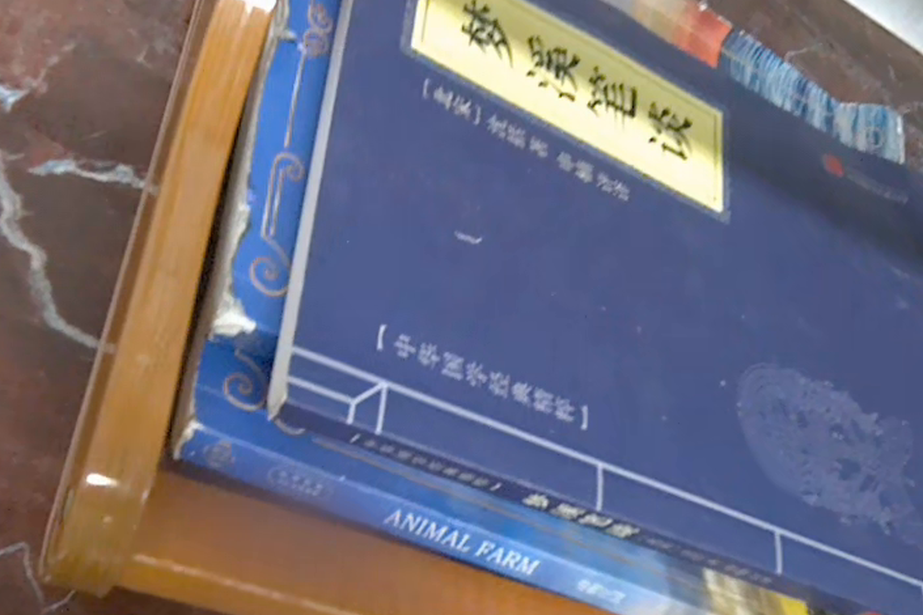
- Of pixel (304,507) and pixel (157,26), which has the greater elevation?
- Pixel (304,507).
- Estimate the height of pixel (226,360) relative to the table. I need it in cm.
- 3.6 cm.
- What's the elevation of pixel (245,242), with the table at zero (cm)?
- 4.4 cm.
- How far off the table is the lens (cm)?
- 16.9 cm.
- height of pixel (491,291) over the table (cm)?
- 4.9 cm.
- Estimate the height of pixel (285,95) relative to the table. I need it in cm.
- 4.9 cm.
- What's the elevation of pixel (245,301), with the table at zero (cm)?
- 4.3 cm.
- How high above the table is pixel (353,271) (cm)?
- 4.8 cm.
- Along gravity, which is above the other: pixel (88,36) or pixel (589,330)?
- Pixel (589,330).
